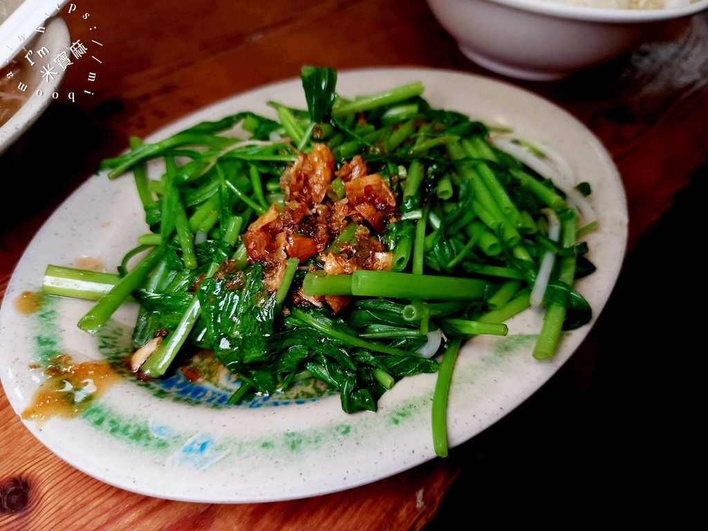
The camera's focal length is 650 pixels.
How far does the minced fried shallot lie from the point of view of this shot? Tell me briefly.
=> The depth of the minced fried shallot is 23.1 centimetres.
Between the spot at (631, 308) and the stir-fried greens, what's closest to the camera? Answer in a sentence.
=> Of the spot at (631, 308) and the stir-fried greens, the one in front from the camera's view is the stir-fried greens.
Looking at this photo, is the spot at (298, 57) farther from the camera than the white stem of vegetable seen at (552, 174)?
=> yes
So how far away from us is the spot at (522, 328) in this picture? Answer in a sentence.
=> The spot at (522, 328) lies at roughly 21.3 centimetres from the camera.
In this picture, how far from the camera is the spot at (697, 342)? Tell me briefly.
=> The camera depth at the spot at (697, 342) is 34.6 centimetres.
